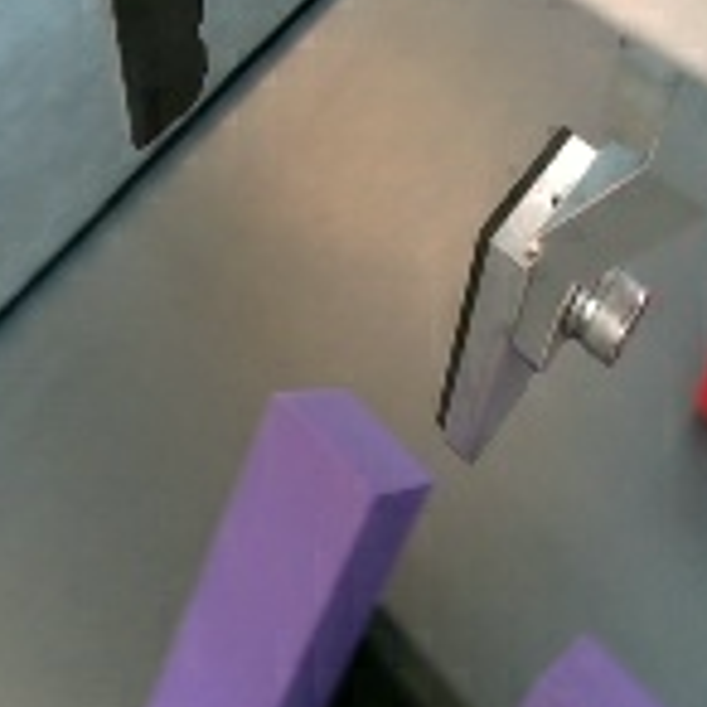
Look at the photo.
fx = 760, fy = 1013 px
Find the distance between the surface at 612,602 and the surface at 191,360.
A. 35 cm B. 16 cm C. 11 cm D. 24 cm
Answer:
B
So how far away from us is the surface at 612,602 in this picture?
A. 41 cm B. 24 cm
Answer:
B
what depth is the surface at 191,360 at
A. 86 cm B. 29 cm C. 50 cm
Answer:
B
